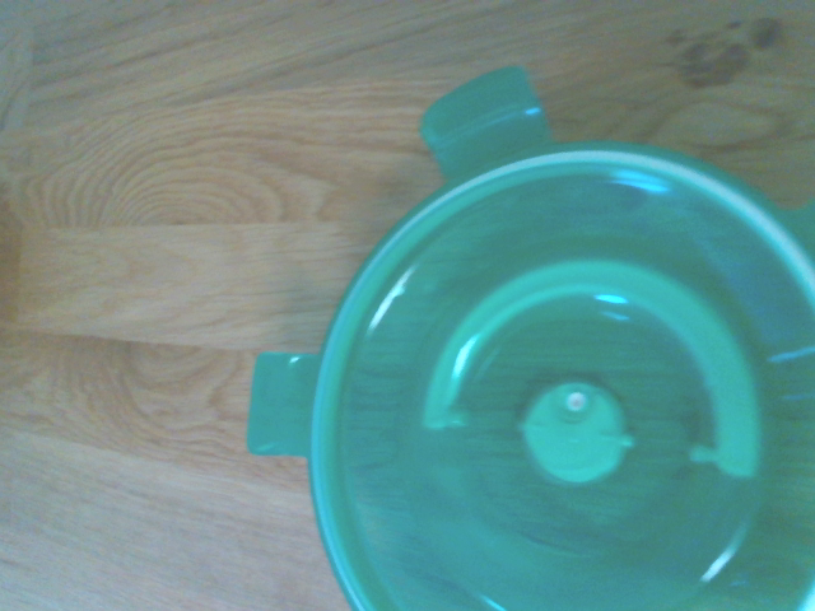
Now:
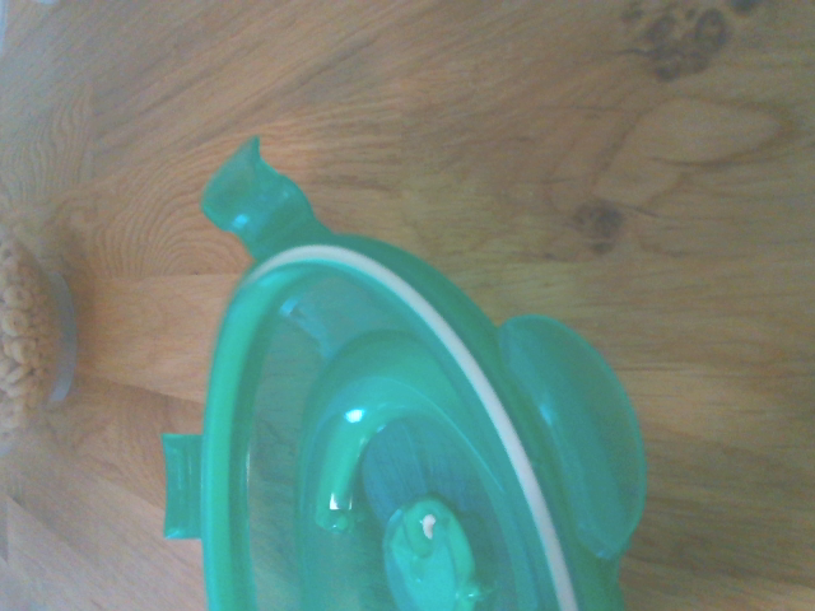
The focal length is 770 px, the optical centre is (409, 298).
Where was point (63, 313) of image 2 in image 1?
out of view
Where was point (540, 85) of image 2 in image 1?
[590, 82]
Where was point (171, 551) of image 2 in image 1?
[127, 491]
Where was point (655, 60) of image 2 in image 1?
[690, 73]
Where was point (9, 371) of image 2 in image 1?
out of view
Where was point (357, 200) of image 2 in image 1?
[395, 161]
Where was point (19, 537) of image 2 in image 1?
out of view
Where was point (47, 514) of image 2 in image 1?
out of view
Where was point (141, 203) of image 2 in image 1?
[105, 154]
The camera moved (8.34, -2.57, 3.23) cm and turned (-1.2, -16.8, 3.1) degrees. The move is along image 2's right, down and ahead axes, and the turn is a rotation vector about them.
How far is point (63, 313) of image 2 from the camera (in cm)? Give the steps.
In image 1: out of view, so can't triangulate
Depth ≈ 40.5 cm
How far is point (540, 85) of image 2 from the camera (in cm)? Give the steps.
In image 1: (590, 82)
Lens distortion: small
With the camera's turn undone = (590, 82) rotated by (1.2, 16.8, -3.1) degrees = (841, 19)
Parallax in x = 841 - 540 = 301 px
Pixels from centre = 841 - 409 = 432 px
Depth = (focal length · move right - pixels from centre · move ahead) / parallax = (770 · 8.34 - 432 · 3.23) / 301 = (6421.8 - 1395.36) / 301 = 5026.44 / 301 = 16.7 cm
